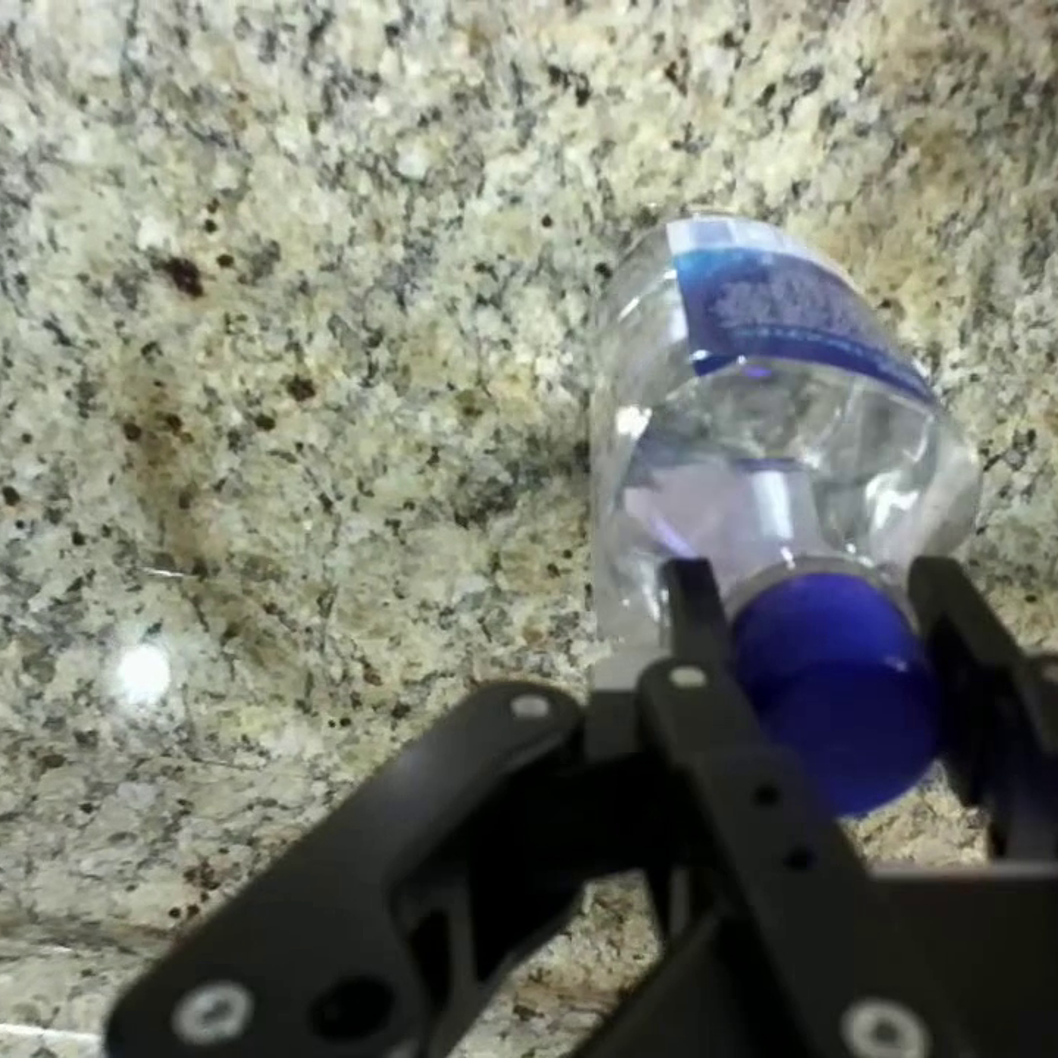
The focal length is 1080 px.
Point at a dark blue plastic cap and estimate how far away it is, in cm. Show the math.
Position in the image: (839, 691)
Endpoints: (778, 583), (905, 791)
Span in pixels = sqrt((905 - 778)^2 + (791 - 583)^2) = 244 px
Actual span ≈ 3.3 cm
Distance = focal length * actual span / span in pixels = 1080 * 3.3 / 244 = 14.6 cm
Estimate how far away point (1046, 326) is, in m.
0.312
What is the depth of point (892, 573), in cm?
17.1
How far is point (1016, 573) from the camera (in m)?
0.344
